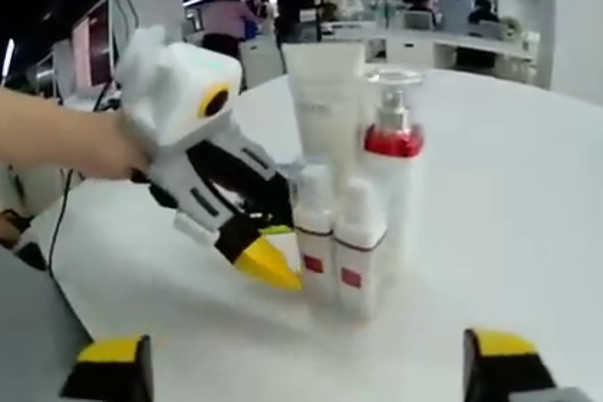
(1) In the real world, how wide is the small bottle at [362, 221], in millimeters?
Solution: About 28 millimeters.
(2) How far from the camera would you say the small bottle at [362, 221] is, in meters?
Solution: About 0.169 meters.
